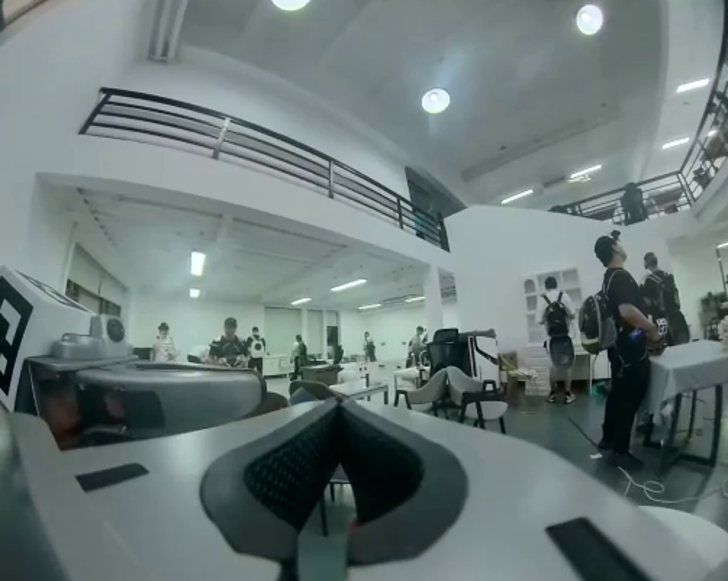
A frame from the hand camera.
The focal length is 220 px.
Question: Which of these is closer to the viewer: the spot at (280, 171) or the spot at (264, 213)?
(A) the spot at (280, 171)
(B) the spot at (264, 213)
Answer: (B)

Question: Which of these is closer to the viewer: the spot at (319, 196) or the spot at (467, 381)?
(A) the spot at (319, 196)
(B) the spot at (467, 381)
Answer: (B)

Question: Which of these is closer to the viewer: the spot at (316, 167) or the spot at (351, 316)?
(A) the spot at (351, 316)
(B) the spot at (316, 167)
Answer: (B)

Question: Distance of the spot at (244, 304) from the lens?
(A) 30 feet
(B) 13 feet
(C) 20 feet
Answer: (C)

